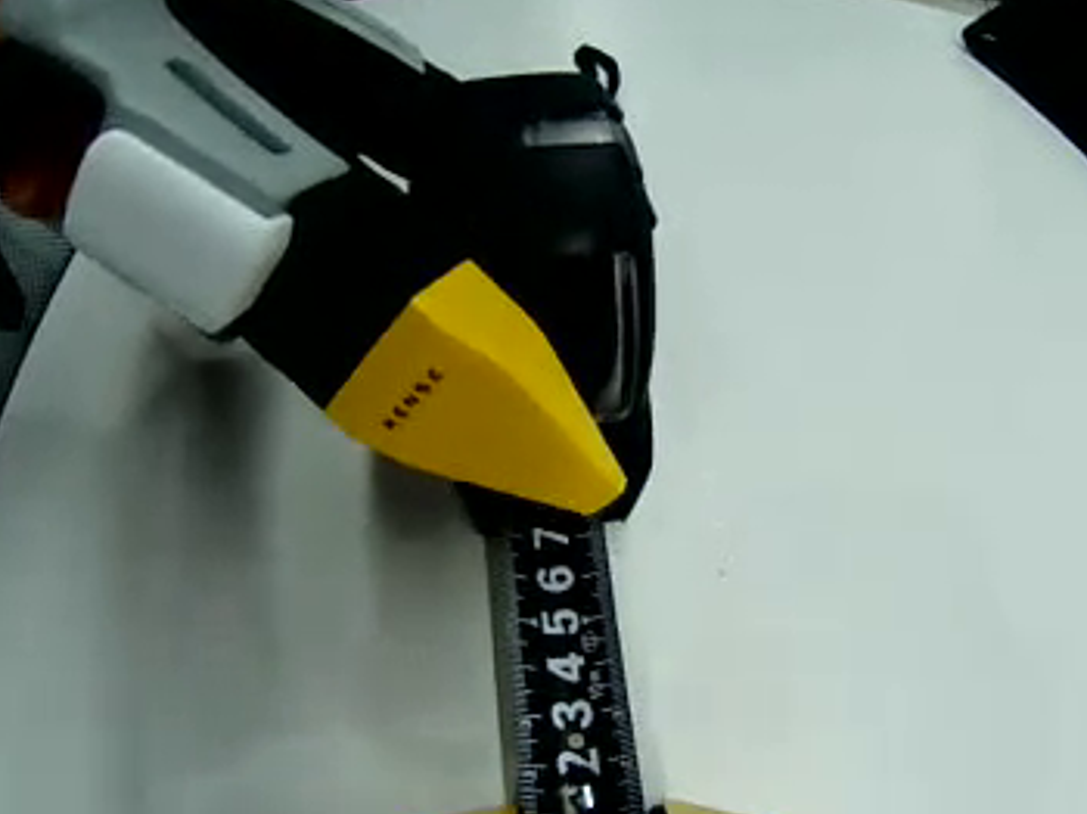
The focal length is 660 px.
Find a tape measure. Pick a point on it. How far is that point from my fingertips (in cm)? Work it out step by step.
Where the fingertips would meet: at (589, 800), depth ≈ 12.5 cm
Tape measure: at (566, 722), depth ≈ 12.1 cm
Forward = object depth - fingertip depth = 12.1 - 12.5 = -0.4 cm
Right of the fingertips ≈ -0.5 cm
Down from the fingertips ≈ -1.9 cm
Distance = √(forward² + right² + down²) = √((-0.4)² + (-0.5)² + (-1.9)²) = 2.0 cm
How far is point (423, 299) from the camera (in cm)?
8.9
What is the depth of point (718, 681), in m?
0.137
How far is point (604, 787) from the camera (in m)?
0.113
